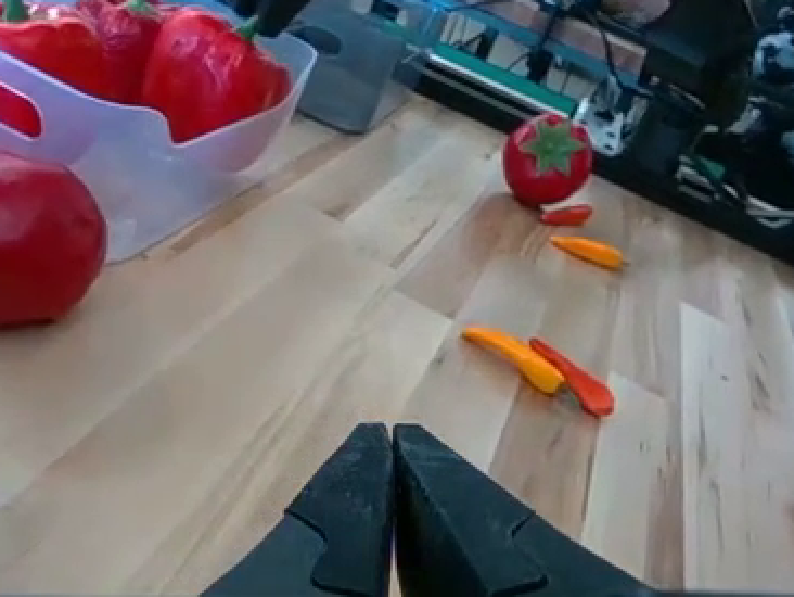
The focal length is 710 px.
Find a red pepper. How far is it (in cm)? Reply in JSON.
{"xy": [213, 79], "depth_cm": 35.7}
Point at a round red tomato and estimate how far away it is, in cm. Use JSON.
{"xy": [547, 159], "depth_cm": 51.9}
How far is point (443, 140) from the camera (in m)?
0.62
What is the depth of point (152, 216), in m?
0.33
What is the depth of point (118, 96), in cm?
38.9
